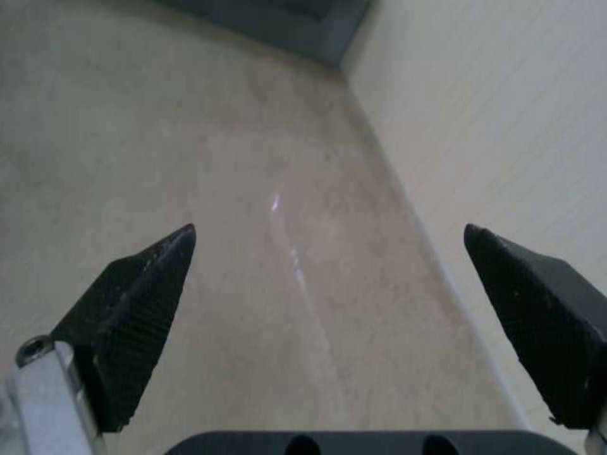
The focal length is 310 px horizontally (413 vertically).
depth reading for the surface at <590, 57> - 46.4 cm
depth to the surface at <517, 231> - 54.1 cm
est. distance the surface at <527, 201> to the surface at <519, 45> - 19.5 cm
